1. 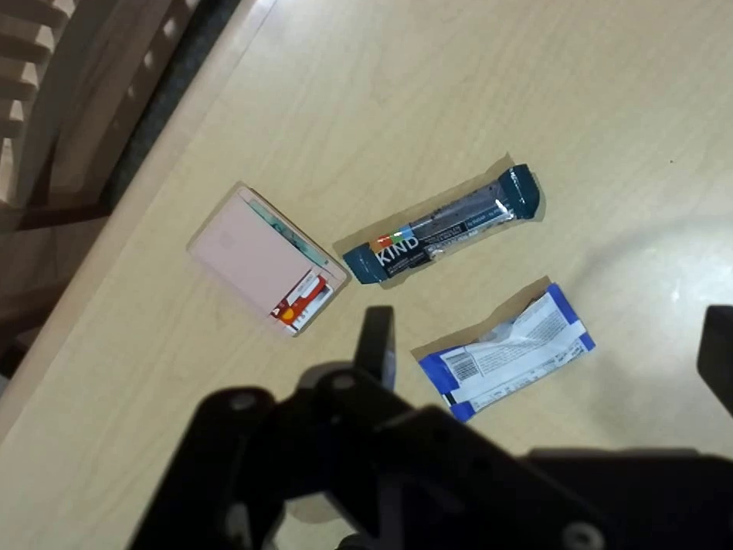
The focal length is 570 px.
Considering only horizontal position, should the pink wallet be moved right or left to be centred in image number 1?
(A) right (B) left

(A)

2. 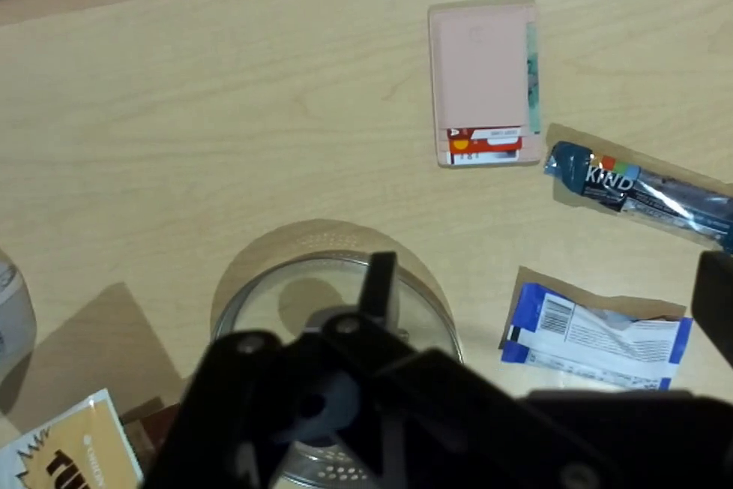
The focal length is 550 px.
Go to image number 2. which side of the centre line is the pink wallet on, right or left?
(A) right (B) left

(A)

